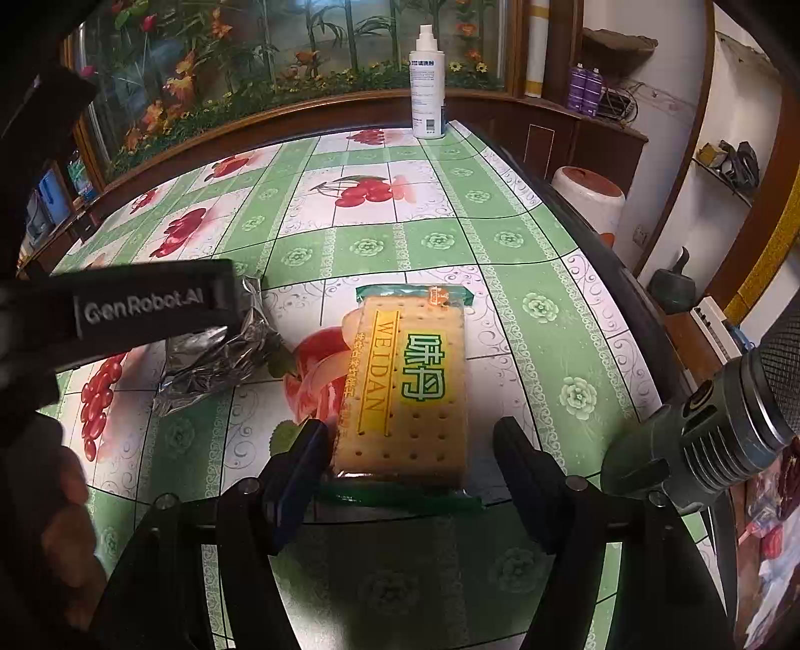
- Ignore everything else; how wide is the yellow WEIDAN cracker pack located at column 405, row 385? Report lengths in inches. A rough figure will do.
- About 2 in.
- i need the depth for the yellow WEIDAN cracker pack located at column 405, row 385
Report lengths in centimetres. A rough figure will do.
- About 12 cm.
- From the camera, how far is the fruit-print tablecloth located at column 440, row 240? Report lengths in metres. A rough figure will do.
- About 0.20 m.
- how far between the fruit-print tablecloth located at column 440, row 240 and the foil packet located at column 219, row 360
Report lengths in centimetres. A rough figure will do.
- About 15 cm.
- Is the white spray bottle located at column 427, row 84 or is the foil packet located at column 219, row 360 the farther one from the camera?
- The white spray bottle.
